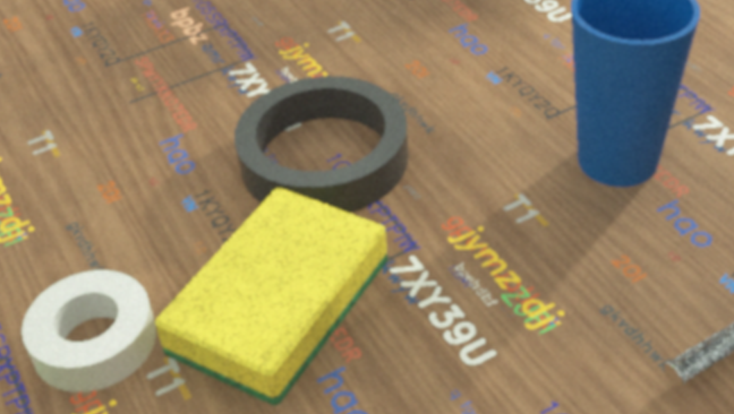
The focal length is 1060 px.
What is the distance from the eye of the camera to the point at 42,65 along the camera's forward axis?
0.725m

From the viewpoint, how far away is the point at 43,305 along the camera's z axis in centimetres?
54.0

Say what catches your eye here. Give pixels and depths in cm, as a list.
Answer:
- sponge [273, 294]: 52.5 cm
- cup [629, 72]: 53.5 cm

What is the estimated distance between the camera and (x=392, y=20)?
73.6 centimetres

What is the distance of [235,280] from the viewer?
53.4 centimetres

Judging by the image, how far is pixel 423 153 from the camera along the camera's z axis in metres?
0.633

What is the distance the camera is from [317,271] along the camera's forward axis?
0.534m

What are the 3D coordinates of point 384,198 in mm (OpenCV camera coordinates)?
(10, -5, 607)

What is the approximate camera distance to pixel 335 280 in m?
0.529

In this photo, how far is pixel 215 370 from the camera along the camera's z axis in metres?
0.516
